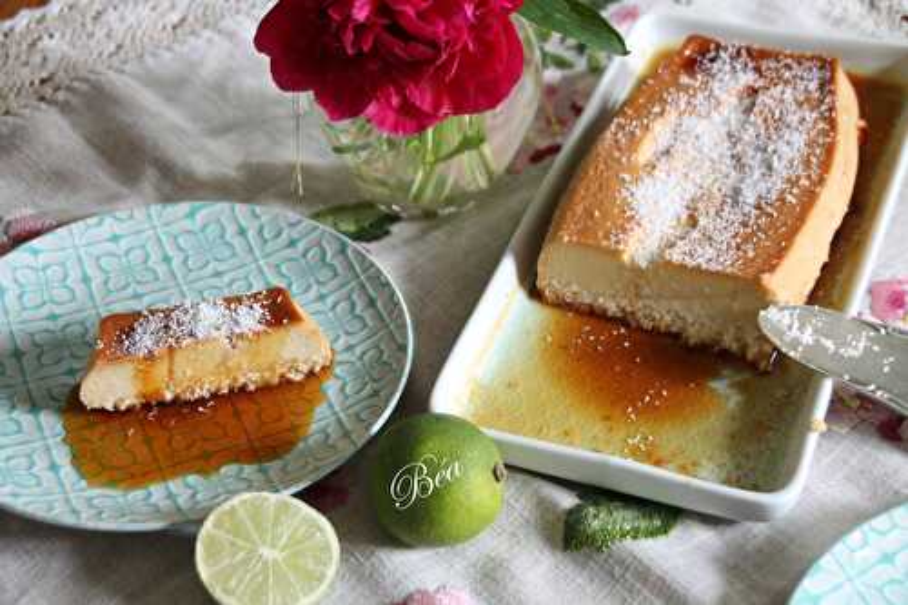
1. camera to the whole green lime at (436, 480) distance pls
26.5 inches
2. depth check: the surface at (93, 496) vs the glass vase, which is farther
the glass vase
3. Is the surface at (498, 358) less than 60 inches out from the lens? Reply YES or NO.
YES
